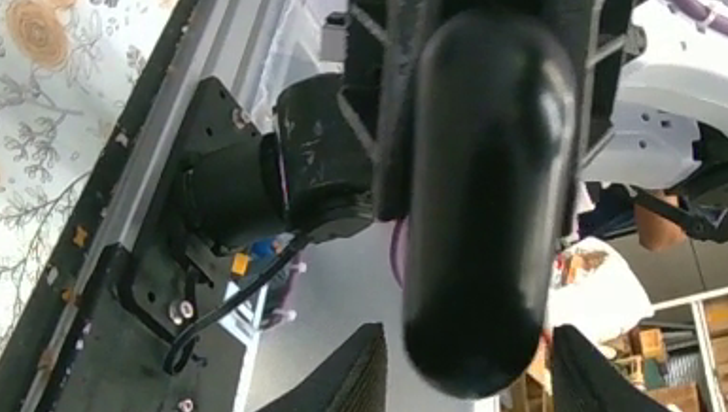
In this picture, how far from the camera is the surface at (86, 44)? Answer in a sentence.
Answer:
It's 19.5 inches away.
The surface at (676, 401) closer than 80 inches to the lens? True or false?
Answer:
False
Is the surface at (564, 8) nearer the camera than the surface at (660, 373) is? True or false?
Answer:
True
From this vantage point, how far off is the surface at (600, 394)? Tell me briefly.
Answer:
Roughly 4.0 inches from the viewpoint.
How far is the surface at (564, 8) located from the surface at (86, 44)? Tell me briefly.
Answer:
roughly 15.7 inches
